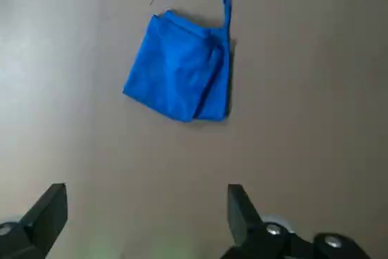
How far left/right, up/down and in/out from the fingertips is the blue cloth at (180, 67)? No need to be exact. Answer: 0.03 meters to the right / 0.06 meters up / 0.26 meters forward
